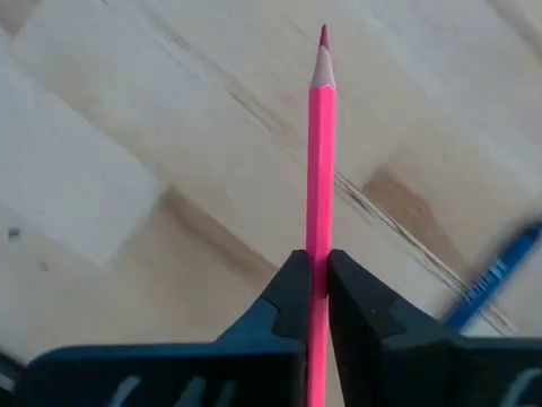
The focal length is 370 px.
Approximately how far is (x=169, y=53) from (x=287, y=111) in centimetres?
4.6

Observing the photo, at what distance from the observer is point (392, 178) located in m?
0.140

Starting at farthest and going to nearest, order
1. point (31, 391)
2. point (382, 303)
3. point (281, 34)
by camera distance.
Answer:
point (281, 34) > point (382, 303) > point (31, 391)

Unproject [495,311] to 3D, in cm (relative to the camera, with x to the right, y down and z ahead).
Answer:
(9.6, 4.6, 15.2)

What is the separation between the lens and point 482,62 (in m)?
0.134

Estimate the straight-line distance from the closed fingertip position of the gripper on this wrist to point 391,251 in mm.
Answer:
50

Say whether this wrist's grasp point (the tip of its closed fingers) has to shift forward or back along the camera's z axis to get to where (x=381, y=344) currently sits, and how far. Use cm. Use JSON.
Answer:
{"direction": "back", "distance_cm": 4.9}

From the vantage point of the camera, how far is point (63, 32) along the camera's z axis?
0.128 m

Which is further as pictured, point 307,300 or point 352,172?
point 352,172

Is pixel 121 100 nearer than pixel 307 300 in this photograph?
No

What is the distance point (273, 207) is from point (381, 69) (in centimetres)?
6.5

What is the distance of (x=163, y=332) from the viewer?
0.487ft

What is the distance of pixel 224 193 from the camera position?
0.139 m

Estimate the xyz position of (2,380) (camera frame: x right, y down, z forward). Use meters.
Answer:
(-0.098, 0.064, 0.137)

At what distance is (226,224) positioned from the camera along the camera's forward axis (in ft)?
0.464

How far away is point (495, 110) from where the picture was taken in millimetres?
137

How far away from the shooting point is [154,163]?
137 mm

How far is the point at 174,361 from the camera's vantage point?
3.5 cm

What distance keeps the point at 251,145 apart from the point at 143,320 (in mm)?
81

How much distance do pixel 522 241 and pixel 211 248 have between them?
126 mm

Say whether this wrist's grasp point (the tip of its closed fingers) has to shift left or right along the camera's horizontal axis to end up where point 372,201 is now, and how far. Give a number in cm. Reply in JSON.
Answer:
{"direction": "right", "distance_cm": 2.4}

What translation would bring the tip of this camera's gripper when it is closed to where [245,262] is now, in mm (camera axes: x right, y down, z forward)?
(-25, 4, 36)

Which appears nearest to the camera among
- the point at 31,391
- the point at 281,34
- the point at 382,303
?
the point at 31,391

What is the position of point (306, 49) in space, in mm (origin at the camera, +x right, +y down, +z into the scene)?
(13, -55, 131)

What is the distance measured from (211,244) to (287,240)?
0.096 ft

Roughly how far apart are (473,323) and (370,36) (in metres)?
0.124
